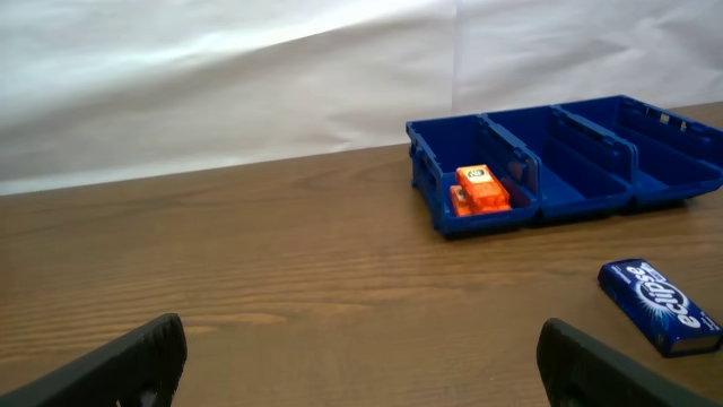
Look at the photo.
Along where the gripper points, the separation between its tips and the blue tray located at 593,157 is 33.4 cm.
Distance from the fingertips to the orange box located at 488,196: 32.0 cm.
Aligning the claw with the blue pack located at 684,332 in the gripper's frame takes 21.8 cm to the right and 11.5 cm down.
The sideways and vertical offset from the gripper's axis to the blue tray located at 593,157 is 24.7 cm to the right and 6.1 cm down.
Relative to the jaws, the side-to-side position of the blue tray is 24.7 cm to the right.
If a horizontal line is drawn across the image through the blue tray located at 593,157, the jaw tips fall below it.
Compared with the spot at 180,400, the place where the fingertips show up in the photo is higher.
